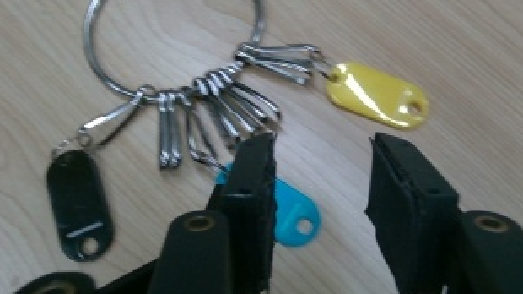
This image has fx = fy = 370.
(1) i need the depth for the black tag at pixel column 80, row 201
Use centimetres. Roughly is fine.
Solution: approx. 15 centimetres
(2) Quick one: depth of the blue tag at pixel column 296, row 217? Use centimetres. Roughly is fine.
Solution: approx. 15 centimetres
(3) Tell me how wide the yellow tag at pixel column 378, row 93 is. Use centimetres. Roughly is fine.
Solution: approx. 2 centimetres
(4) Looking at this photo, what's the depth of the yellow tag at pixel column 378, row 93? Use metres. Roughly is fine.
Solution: approx. 0.17 metres
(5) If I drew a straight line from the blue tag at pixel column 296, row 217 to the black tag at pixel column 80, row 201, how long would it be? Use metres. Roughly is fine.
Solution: approx. 0.09 metres
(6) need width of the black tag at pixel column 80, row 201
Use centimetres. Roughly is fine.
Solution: approx. 2 centimetres
